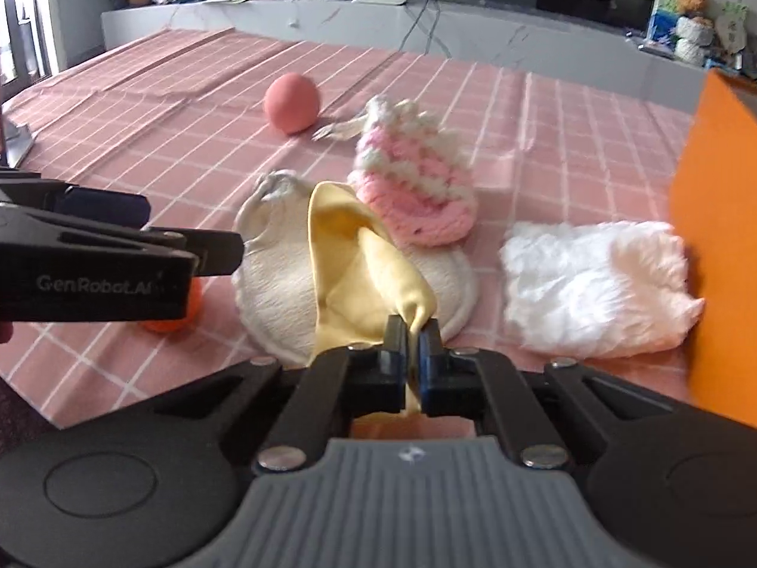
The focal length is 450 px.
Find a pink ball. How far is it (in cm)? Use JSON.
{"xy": [292, 111], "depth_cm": 36.0}
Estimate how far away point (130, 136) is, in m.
0.363
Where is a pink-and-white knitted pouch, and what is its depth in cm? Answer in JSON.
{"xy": [416, 191], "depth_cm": 25.5}
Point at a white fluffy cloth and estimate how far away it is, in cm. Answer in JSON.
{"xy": [595, 287], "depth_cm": 21.0}
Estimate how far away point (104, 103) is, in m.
0.439
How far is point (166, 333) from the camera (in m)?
0.201
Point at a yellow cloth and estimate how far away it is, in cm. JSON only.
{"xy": [362, 269], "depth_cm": 16.5}
